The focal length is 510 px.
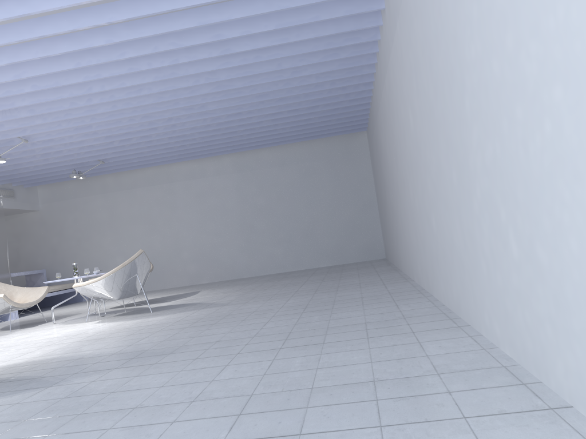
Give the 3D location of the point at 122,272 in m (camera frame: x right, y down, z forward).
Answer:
(-1.97, 0.61, 5.84)

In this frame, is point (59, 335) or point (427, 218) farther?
point (59, 335)

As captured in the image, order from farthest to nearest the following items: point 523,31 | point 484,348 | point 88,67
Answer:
1. point 88,67
2. point 484,348
3. point 523,31

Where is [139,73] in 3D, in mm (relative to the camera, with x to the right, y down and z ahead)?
(-1609, -1531, 5313)

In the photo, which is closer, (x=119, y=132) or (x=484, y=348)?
(x=484, y=348)

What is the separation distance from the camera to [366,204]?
392 inches

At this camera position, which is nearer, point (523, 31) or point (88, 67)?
point (523, 31)

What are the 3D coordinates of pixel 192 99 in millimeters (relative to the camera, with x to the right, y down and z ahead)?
(-1252, -1495, 6327)

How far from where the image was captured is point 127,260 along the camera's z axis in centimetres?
588

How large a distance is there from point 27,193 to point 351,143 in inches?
263

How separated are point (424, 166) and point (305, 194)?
21.7 feet

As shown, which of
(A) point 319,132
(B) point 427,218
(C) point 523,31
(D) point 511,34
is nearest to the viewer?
(C) point 523,31

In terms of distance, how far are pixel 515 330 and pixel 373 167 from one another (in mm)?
7656

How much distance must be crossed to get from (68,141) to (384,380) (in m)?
6.58

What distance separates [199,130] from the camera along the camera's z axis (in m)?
7.75

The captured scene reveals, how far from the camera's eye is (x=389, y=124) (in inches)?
214

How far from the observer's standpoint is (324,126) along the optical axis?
29.3 feet

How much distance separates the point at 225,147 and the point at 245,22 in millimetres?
5116

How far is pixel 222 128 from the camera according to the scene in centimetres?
807

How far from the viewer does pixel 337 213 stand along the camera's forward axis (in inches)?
395

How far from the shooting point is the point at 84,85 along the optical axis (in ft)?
17.7

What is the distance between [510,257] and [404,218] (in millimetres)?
3519

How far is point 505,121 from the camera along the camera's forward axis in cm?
170
